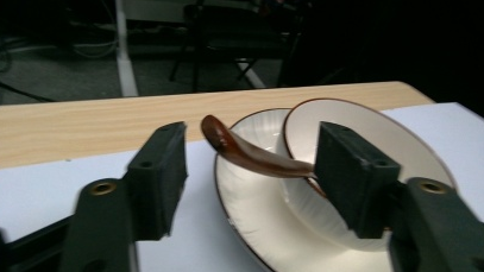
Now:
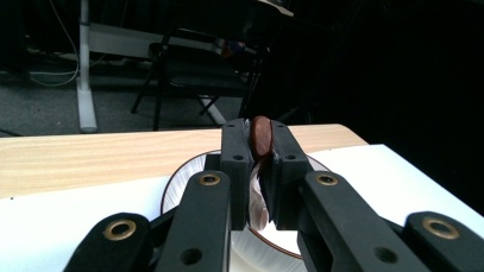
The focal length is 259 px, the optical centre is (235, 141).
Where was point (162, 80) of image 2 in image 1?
[198, 45]
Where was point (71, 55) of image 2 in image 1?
[109, 25]
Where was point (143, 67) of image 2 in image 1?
[178, 33]
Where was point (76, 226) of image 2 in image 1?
hidden
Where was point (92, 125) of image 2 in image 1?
[133, 94]
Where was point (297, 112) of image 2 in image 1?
[343, 72]
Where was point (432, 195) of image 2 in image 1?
out of view
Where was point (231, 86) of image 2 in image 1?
[270, 46]
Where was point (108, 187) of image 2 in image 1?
hidden
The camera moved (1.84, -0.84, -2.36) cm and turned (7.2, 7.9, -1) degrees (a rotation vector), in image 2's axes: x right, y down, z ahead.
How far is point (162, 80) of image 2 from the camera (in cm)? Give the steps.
Same point in image 1: (198, 45)
Lens distortion: small
Without the rotation = (198, 45) rotated by (-7.2, -7.9, 1) degrees = (164, 77)
Shift in y = 77 - 80 = -3 px, too small to triangulate
Depth by eye ≈ 101.6 cm
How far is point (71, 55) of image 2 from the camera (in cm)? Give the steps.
Same point in image 1: (109, 25)
Lens distortion: small
Without the rotation = (109, 25) rotated by (-7.2, -7.9, 1) degrees = (71, 52)
Shift in y = 52 - 55 = -3 px, too small to triangulate
Depth by eye ≈ 151.5 cm
